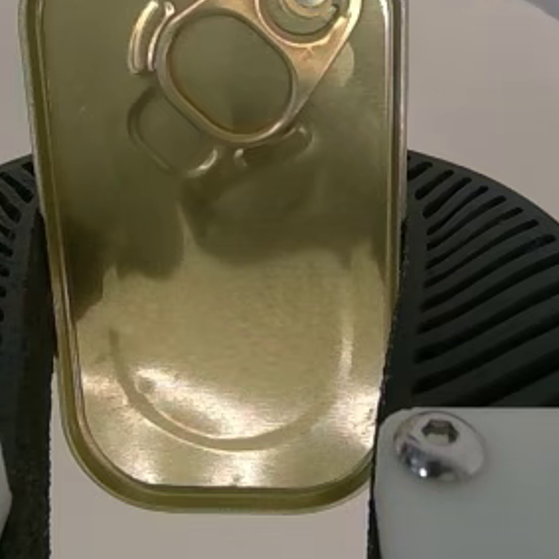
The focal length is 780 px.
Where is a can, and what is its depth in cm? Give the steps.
Pixel: (214, 38)
Edge pixels: (42, 202), (399, 202)
Size in the image = 399 - 42 = 357 px
Actual size ≈ 4.8 cm
Depth = focal length * actual size / size in the image = 780 * 4.8 / 357 = 10.5 cm
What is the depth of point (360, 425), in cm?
10.9
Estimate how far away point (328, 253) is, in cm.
10.5
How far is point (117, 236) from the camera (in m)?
0.11
